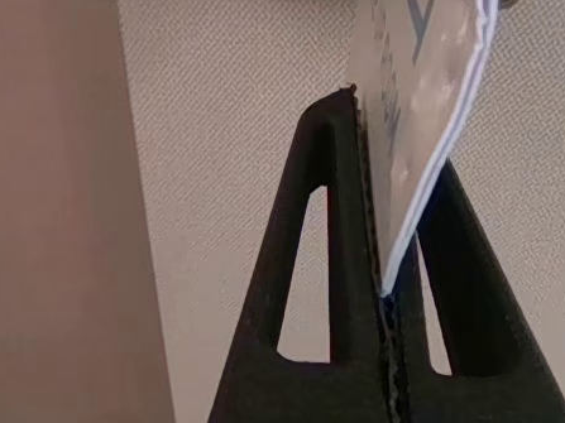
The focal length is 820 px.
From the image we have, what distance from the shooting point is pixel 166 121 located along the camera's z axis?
0.226 m

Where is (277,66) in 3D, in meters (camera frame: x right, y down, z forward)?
(-0.001, -0.037, 0.204)

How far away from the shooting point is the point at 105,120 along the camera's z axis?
12.78 inches

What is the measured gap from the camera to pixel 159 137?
230 millimetres

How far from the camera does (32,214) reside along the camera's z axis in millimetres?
381

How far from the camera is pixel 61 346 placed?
45.9 centimetres

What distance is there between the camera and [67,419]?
51.9 centimetres

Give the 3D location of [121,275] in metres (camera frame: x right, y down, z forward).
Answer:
(-0.079, 0.031, 0.400)

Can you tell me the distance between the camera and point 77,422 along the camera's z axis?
0.518m

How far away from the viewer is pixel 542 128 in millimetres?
202

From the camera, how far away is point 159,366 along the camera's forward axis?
0.453 meters

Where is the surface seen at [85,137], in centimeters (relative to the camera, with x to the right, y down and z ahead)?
(-8.2, -3.1, 33.5)
